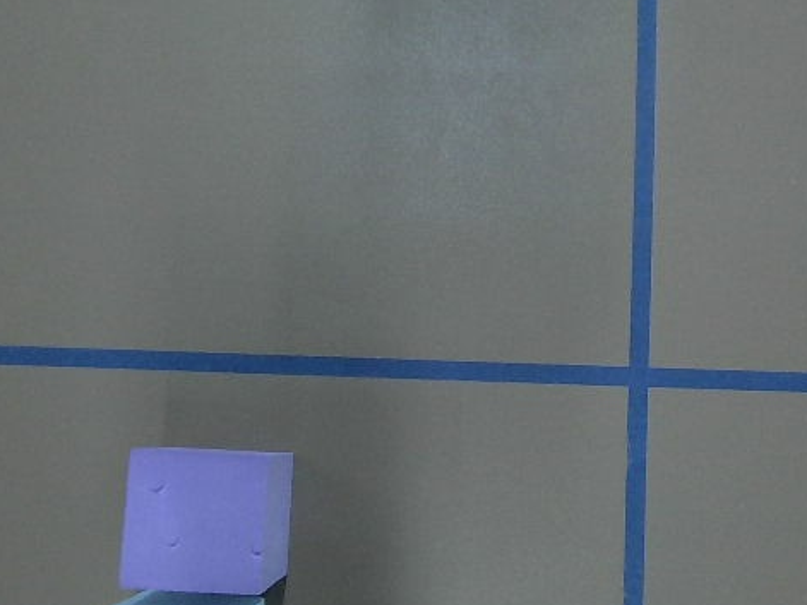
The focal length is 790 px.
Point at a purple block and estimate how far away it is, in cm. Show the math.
Position in the image: (209, 511)
Edge pixels: (125, 517), (289, 525)
Size in the image = sqrt((289 - 125)^2 + (525 - 517)^2) = 164 px
True size ≈ 7.6 cm
Depth = focal length * true size / size in the image = 790 * 7.6 / 164 = 36.6 cm
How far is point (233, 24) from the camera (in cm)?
42.5
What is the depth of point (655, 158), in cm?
41.5
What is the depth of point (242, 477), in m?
0.35
